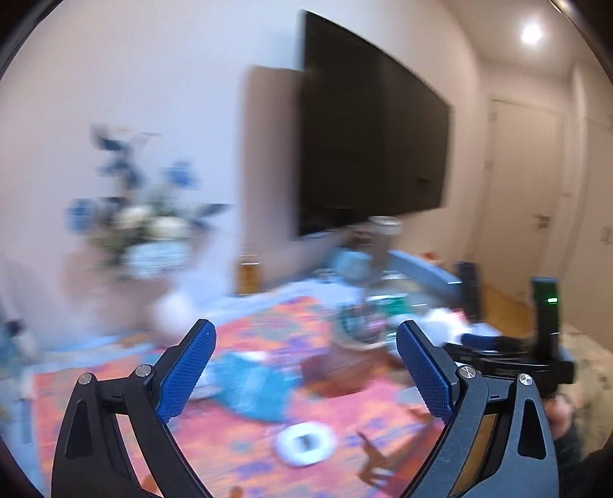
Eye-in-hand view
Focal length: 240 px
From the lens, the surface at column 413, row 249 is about 47.9 in away.
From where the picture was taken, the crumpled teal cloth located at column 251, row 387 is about 12.4 in away.
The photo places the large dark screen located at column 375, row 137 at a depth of 22.6 in.
